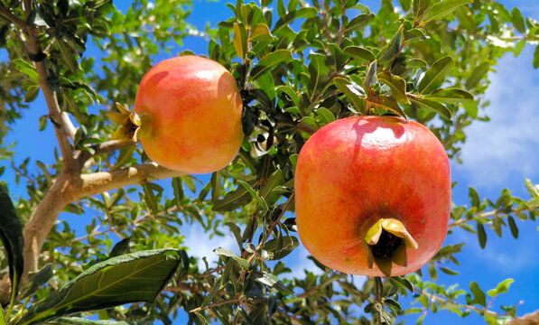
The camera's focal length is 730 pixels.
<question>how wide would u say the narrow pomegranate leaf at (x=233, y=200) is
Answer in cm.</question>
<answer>1.4 cm.</answer>
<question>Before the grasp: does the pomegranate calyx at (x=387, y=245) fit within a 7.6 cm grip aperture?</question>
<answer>Yes.</answer>
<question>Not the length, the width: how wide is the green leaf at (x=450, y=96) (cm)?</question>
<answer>1.0 cm.</answer>
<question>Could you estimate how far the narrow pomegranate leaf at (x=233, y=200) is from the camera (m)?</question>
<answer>0.578 m.</answer>
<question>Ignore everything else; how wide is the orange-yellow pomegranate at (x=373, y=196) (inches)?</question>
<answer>3.6 in.</answer>
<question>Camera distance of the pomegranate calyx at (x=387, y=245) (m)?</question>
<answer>0.411 m.</answer>
